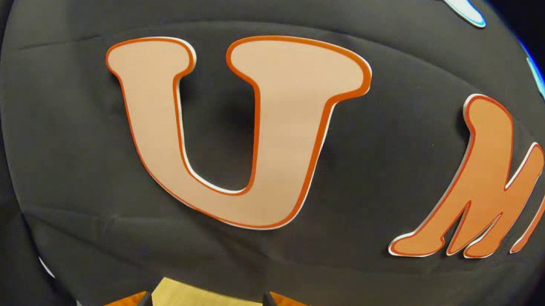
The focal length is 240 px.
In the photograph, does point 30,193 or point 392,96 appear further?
point 30,193

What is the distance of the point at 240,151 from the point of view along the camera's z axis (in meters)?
0.281

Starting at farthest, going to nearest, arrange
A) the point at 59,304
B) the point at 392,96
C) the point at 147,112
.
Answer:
the point at 59,304
the point at 147,112
the point at 392,96

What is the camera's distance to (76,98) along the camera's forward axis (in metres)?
0.272

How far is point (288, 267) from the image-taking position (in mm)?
393

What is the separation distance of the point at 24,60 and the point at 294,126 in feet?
1.560

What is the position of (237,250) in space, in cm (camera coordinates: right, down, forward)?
(-5.6, 19.4, 38.4)

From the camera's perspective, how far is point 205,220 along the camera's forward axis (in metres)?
0.351

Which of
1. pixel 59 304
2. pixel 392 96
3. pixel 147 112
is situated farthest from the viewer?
pixel 59 304

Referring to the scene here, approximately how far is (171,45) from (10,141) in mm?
409

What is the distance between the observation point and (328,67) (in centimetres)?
21.4

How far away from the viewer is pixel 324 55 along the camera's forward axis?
0.209 m

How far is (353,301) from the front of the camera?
452 millimetres

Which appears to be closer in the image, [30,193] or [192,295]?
[30,193]

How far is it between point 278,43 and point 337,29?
0.064m

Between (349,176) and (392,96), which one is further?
(349,176)

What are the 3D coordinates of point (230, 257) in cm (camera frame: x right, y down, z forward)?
(-7.0, 22.2, 40.1)

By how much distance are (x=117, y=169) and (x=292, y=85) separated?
29.7cm

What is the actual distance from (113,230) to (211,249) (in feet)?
0.702

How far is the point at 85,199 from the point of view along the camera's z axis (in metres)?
0.340

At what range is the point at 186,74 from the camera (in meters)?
0.244

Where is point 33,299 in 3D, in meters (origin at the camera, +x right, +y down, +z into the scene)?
(-0.613, 0.446, 0.264)

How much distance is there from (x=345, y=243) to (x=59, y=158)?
52.5cm
